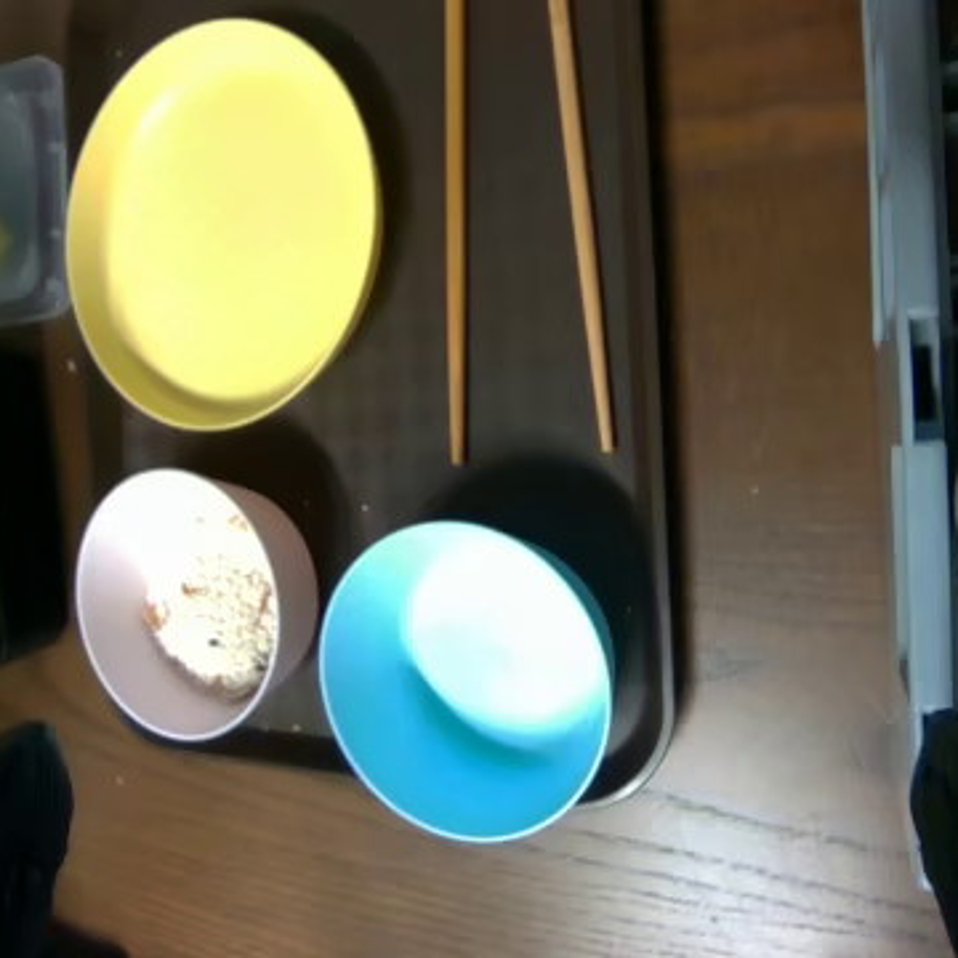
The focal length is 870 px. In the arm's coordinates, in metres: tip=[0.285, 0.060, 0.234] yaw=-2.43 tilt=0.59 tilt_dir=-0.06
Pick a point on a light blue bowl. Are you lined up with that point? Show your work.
Light blue bowl: pixel (472, 722)
Where the gripper would land: (765, 557)
Error right in the picture ≈ -0.117 m
Error up in the picture ≈ -0.077 m
Picture right, in the arm's axes = (cos(yaw), sin(yaw)) = (cos(-2.43), sin(-2.43)) = (-0.757, -0.653)
Picture up, in the arm's axes = (-sin(yaw), cos(yaw)) = (0.653, -0.757)
Move = error right × picture right + error up × picture up = -0.117 × (-0.757, -0.653) + (-0.077) × (0.653, -0.757) = (0.038, 0.135) m
Goal = tip + move = (0.285, 0.060) + (0.038, 0.135) = (0.323, 0.195) m
Distance to move = √(0.038² + 0.135²) = 0.140 m
Lined up (within 0.02 m)? 0.140 ≥ 0.02, so no
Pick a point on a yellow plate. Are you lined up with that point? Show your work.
Yellow plate: pixel (224, 208)
Where the gripper would land: (765, 557)
Error right in the picture ≈ -0.245 m
Error up in the picture ≈ 0.151 m
Picture right, in the arm's axes = (cos(yaw), sin(yaw)) = (cos(-2.43), sin(-2.43)) = (-0.757, -0.653)
Picture up, in the arm's axes = (-sin(yaw), cos(yaw)) = (0.653, -0.757)
Move = error right × picture right + error up × picture up = -0.245 × (-0.757, -0.653) + 0.151 × (0.653, -0.757) = (0.284, 0.046) m
Goal = tip + move = (0.285, 0.060) + (0.284, 0.046) = (0.569, 0.106) m
Distance to move = √(0.284² + 0.046²) = 0.288 m
Lined up (within 0.02 m)? 0.288 ≥ 0.02, so no
